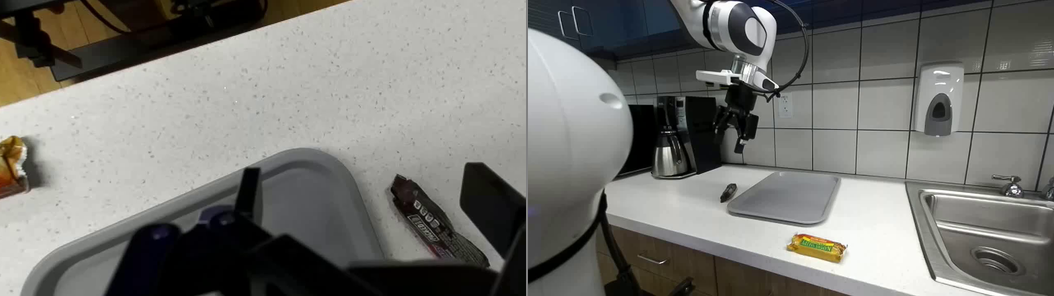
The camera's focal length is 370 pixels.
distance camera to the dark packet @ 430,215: 34.1 cm
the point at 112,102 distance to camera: 33.4 cm
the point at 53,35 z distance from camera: 112.7 cm
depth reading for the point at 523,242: 8.6 cm
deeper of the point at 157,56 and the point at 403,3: the point at 157,56
